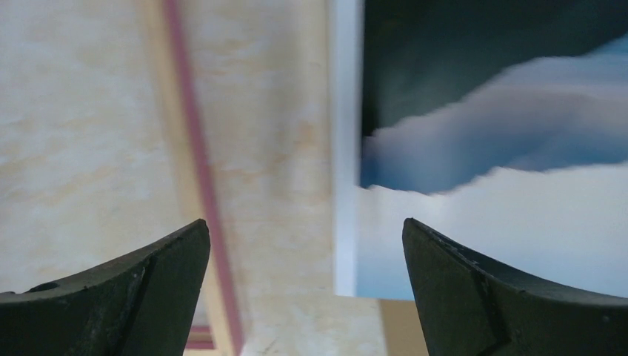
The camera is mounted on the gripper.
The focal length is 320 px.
1. For the spot at pixel <423, 98> and the spot at pixel <393, 262>, whose distance to the camera is larger?
the spot at pixel <393, 262>
2. Of the two, the spot at pixel <63, 310> and the spot at pixel <520, 264>, which is closest to the camera?
the spot at pixel <63, 310>
3. The spot at pixel <91, 320> or the spot at pixel <97, 123>: which one is farther away from the camera?
the spot at pixel <97, 123>
4. What's the straight distance from the spot at pixel <23, 162> over to the spot at pixel <63, 310>? I need it in centimeters.
around 26.4 cm
